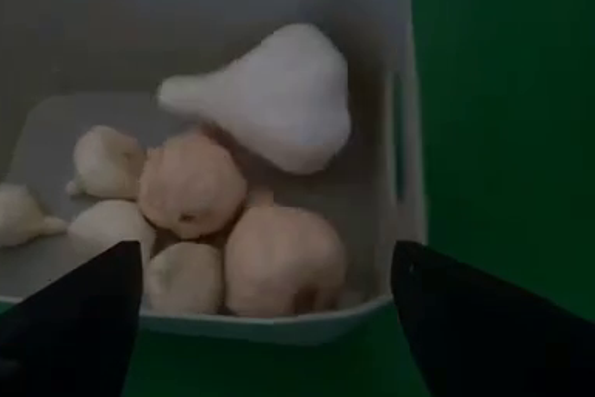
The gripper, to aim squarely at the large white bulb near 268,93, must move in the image up.
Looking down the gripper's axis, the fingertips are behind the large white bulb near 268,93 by 108 mm.
